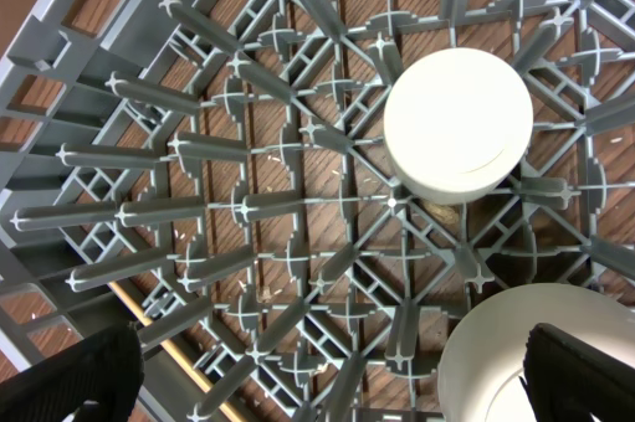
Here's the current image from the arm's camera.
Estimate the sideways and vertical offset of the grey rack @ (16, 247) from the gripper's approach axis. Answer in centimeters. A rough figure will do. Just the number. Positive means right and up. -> -23, -8
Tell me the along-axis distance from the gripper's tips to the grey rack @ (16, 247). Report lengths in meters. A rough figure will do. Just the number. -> 0.18
